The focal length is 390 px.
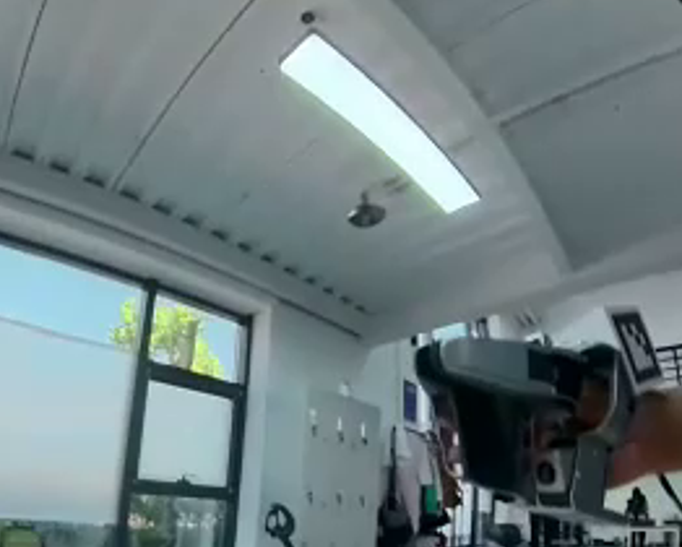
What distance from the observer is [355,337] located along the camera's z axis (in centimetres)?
412.9

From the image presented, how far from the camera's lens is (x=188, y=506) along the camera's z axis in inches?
93.18

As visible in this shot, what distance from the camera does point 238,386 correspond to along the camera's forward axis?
310.1cm

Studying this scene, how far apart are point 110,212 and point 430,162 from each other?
6.283ft

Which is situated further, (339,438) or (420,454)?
(420,454)

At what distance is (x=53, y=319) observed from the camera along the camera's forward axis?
7.251 ft

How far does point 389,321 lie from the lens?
4.048 meters

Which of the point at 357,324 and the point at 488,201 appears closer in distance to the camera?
the point at 488,201

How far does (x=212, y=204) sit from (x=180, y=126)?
2.205 ft

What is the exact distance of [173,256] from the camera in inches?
108.69

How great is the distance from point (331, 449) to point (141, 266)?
1.939m

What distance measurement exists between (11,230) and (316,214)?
2072 mm

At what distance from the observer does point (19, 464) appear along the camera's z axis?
5.335ft

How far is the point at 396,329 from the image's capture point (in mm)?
3966

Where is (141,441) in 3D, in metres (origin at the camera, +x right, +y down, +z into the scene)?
(-1.351, 1.112, 2.296)

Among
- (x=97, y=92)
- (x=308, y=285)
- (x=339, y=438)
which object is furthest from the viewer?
(x=308, y=285)

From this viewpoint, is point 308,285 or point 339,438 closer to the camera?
point 339,438

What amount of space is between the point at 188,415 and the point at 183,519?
2.675 ft

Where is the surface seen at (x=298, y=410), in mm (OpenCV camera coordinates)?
(-274, 950, 2692)

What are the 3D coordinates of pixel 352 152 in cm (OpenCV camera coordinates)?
(8.1, -69.3, 243.9)

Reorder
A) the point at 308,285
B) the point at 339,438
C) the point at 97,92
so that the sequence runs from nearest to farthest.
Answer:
the point at 97,92 → the point at 339,438 → the point at 308,285

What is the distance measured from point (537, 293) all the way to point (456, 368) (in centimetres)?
323.5

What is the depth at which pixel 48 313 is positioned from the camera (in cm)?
219.6
